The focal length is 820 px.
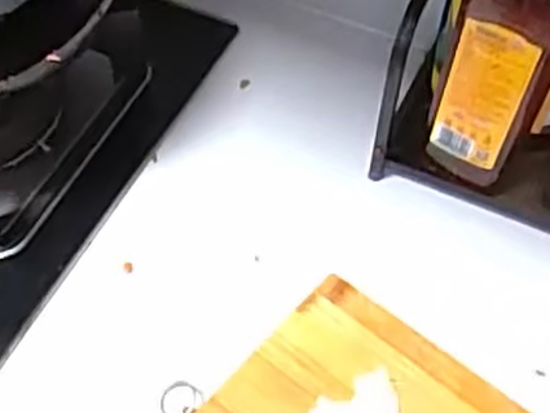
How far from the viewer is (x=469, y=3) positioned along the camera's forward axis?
0.542 m

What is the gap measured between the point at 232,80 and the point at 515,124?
0.863 ft

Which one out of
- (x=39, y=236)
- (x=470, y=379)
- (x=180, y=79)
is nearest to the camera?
(x=470, y=379)

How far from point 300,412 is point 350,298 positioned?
0.095m

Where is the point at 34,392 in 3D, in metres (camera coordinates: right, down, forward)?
(-0.166, 0.129, 0.560)

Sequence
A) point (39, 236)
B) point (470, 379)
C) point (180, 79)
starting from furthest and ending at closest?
1. point (180, 79)
2. point (39, 236)
3. point (470, 379)

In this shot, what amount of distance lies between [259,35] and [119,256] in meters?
0.267

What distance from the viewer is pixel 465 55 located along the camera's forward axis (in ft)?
1.834

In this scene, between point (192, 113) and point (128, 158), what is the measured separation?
7.1 centimetres

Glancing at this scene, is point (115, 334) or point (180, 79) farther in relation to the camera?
point (180, 79)

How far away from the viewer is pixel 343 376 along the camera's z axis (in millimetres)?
551

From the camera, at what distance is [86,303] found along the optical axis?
599mm

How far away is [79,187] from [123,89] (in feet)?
0.359

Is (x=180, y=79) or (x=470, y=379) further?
(x=180, y=79)

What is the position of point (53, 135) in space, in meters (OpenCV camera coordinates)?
(-0.180, -0.057, 0.670)

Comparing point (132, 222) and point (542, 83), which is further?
point (132, 222)

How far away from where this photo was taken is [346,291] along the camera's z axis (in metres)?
0.591

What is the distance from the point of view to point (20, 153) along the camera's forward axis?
0.656 m

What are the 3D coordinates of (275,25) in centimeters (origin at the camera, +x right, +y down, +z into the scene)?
(0.0, -16.9, 77.7)

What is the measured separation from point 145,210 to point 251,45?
0.208 meters

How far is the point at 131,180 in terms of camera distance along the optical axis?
2.170 ft

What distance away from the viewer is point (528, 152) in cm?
68.9

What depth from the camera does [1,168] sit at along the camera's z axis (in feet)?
2.108
